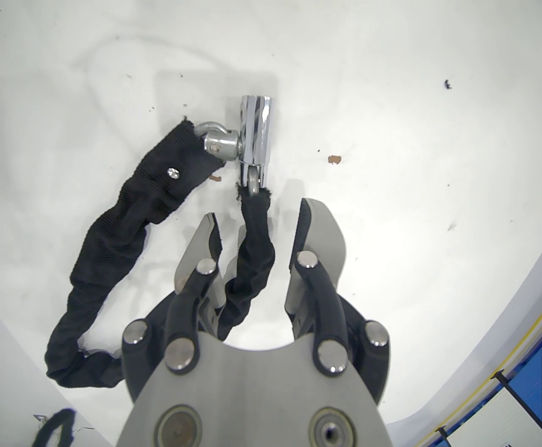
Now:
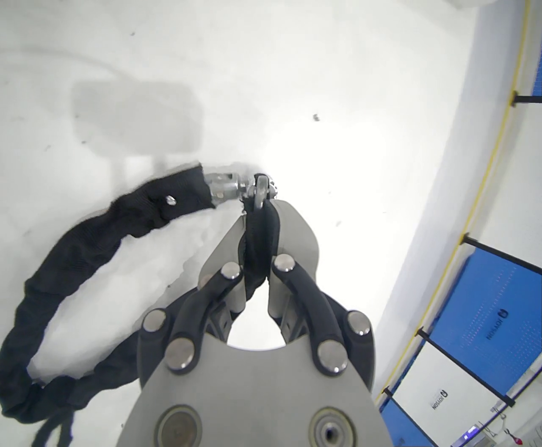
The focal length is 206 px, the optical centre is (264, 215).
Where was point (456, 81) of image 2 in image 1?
out of view
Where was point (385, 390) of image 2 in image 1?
[440, 429]
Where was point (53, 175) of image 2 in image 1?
[153, 137]
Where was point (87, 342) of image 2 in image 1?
hidden
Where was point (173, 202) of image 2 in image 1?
moved
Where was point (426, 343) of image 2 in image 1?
[502, 388]
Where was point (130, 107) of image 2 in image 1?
[234, 64]
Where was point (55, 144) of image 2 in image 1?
[157, 104]
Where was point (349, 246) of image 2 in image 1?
[458, 260]
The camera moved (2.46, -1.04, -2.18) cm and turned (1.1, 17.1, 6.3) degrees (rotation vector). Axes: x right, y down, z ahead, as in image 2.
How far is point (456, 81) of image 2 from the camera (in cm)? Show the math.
Match in image 1: out of view, so can't triangulate
Estimated depth ≈ 23.9 cm
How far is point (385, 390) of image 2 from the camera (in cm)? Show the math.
Match in image 1: (440, 429)
Lens distortion: too large to triangulate
Estimated depth ≈ 301.5 cm
